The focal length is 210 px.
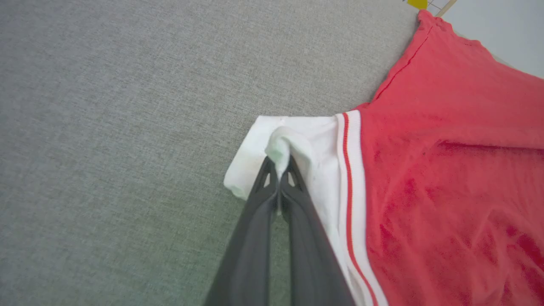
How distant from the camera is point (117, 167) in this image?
114mm

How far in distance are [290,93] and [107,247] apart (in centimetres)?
14.6

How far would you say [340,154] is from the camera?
5.55 inches

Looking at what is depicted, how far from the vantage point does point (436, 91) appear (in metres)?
0.199

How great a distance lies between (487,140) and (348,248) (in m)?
0.178

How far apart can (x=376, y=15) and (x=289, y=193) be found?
26.2cm

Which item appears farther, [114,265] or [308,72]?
[308,72]

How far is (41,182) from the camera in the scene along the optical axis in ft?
0.341

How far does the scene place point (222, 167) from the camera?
127mm

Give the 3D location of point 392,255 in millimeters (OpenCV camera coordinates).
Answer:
(77, 70, 126)

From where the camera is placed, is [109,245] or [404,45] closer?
[109,245]

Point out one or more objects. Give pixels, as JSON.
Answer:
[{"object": "white sleeve", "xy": [310, 140]}]

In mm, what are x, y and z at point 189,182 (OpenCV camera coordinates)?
(-47, 22, 120)

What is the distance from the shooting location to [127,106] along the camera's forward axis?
0.127 m

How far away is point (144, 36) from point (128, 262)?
0.149 m

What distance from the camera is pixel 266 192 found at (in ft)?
0.257

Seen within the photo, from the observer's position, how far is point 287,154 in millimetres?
92

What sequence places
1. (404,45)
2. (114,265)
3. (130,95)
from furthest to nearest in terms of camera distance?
(404,45), (130,95), (114,265)
